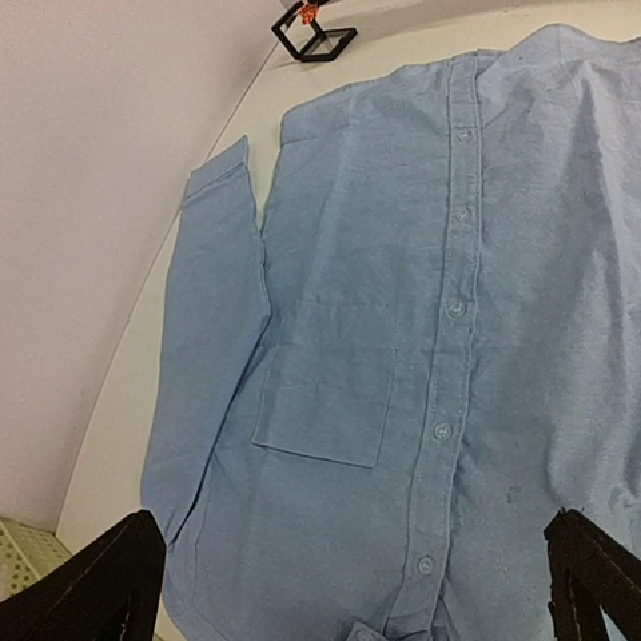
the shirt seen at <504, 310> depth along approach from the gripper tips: 21.8 cm
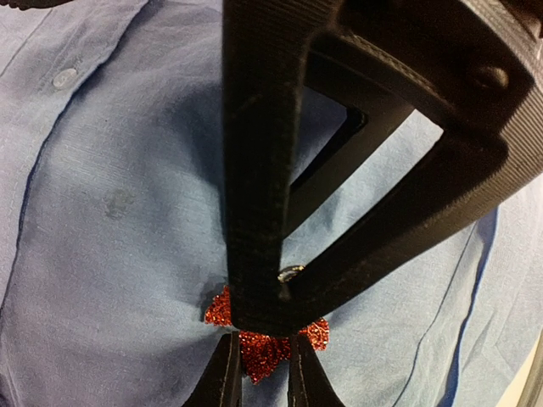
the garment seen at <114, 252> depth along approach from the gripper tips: 0.9 cm
